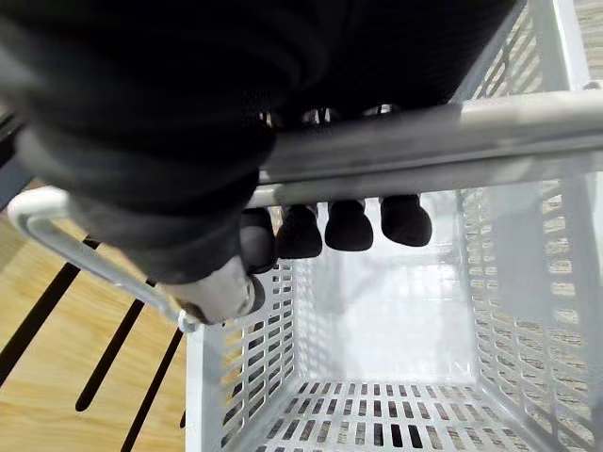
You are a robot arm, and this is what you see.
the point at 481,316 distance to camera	278 mm
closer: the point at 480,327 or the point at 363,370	The point at 480,327
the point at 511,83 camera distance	186 mm
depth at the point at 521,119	61 mm
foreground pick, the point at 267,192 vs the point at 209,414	The point at 267,192
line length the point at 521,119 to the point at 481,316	274 mm
